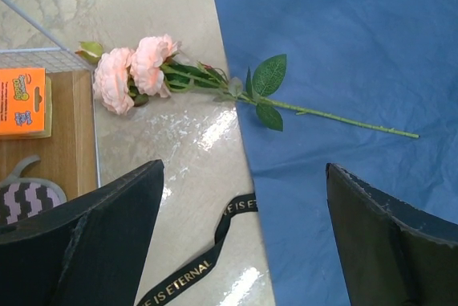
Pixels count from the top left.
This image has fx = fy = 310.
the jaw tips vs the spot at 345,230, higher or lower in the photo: higher
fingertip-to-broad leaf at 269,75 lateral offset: 18 mm right
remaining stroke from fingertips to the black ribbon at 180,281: 22 mm
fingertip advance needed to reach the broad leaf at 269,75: 186 mm
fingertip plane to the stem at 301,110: 216 mm
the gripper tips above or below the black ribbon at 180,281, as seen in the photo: above
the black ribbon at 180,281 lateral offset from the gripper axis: 89 mm left
